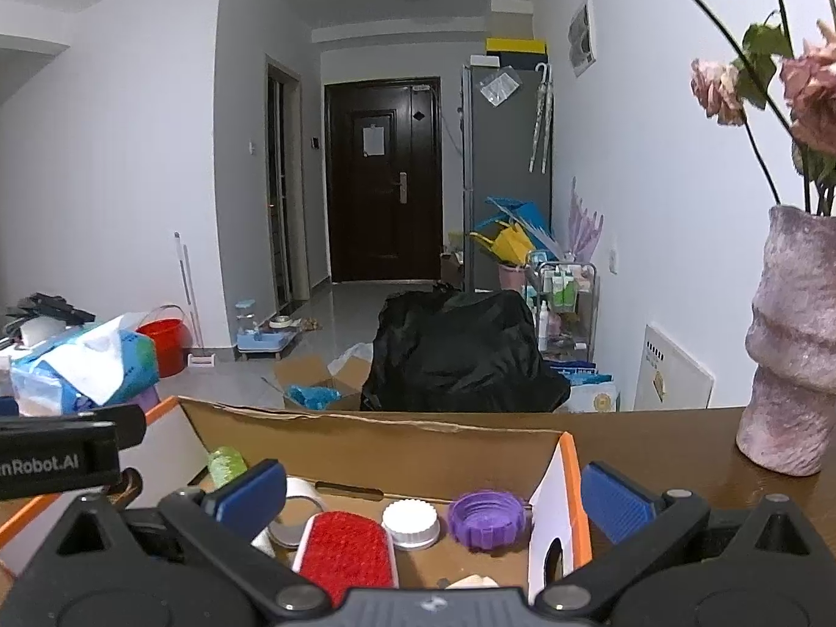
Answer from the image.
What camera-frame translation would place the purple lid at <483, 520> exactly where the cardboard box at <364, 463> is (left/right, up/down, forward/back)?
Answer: left: 3.4 in, up: 1.1 in, forward: 1.9 in
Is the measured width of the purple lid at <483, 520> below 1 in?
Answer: nope
